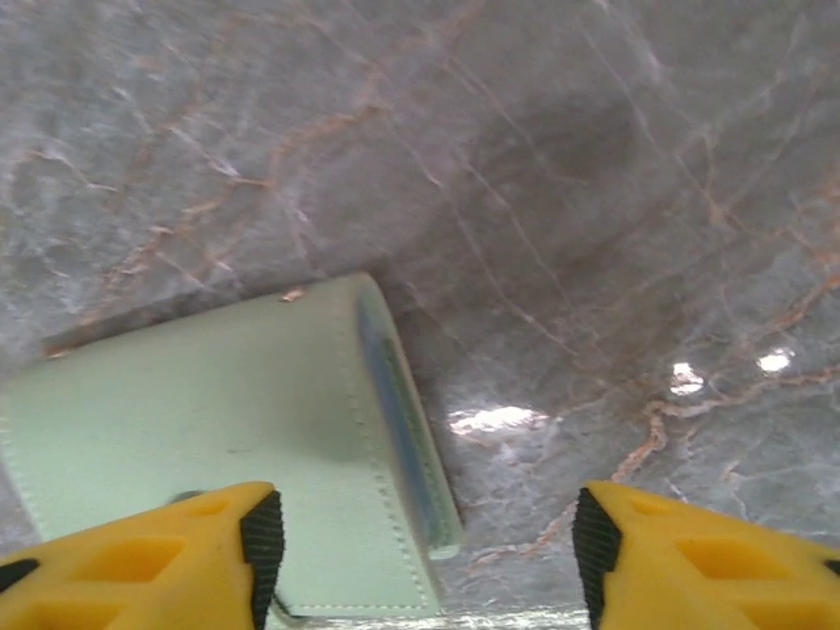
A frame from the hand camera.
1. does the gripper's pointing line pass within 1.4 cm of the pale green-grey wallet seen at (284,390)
No.
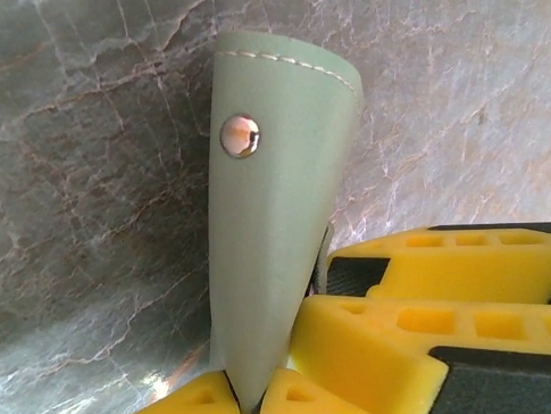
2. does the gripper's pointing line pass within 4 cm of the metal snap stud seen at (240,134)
No.
